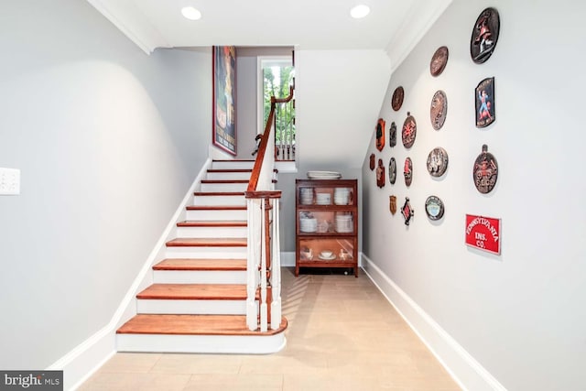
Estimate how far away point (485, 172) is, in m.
1.468
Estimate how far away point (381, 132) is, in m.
3.346
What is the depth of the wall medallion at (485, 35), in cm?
147.0
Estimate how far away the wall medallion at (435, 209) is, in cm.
200.8
